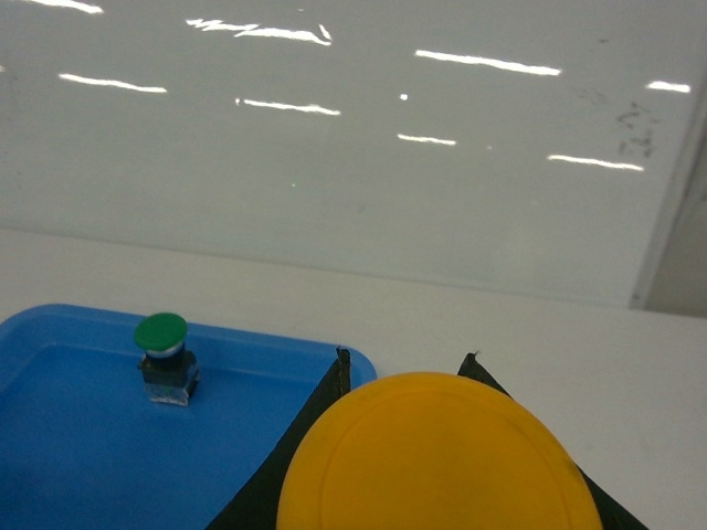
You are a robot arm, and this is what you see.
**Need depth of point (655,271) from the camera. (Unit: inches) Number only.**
22

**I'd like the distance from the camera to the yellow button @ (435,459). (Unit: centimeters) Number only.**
7

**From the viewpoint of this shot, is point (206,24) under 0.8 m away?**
Yes.

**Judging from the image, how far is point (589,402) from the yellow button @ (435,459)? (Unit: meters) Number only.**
0.43

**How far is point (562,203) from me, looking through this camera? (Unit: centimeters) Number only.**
53

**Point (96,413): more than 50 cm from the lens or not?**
No.

